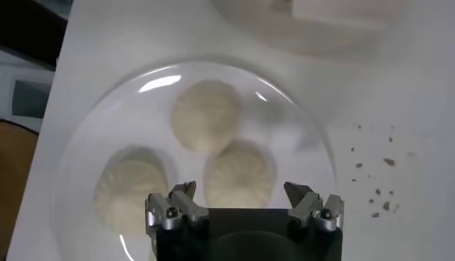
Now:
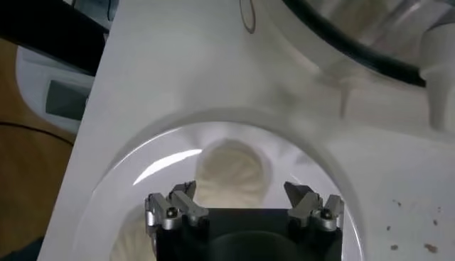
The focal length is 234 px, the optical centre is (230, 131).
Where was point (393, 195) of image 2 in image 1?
[353, 121]
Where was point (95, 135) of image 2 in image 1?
[68, 92]
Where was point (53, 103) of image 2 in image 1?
[19, 105]
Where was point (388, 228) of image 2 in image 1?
[352, 150]
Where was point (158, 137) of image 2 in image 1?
[132, 82]
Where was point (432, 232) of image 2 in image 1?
[389, 149]
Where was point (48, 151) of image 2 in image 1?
[18, 159]
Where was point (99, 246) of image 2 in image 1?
[80, 195]
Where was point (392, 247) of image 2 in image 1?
[357, 167]
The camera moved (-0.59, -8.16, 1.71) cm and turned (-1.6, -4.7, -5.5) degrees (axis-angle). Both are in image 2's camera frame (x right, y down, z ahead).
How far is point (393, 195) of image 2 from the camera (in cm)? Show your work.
Match in image 1: (353, 121)
Lens distortion: small
Corrected for the turn = (353, 121) rotated by (1.6, 4.7, 5.5) degrees = (380, 127)
Parallax in y = 127 - 195 = -68 px
Pixels from centre = 127 - 131 = -4 px
Depth = (focal length × move down - pixels from centre × move ahead) / parallax = (234 × (-8.16) - (-4) × 1.71) / (-68) = (-1909.44 - (-6.84)) / (-68) = -1902.6 / (-68) = 28.0 cm
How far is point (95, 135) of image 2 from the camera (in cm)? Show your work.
Match in image 1: (68, 92)
Lens distortion: small
Corrected for the turn = (68, 92) rotated by (1.6, 4.7, 5.5) degrees = (99, 74)
Parallax in y = 74 - 135 = -61 px
Pixels from centre = 74 - 131 = -57 px
Depth = (focal length × move down - pixels from centre × move ahead) / parallax = (234 × (-8.16) - (-57) × 1.71) / (-61) = (-1909.44 - (-97.47)) / (-61) = -1811.97 / (-61) = 29.7 cm
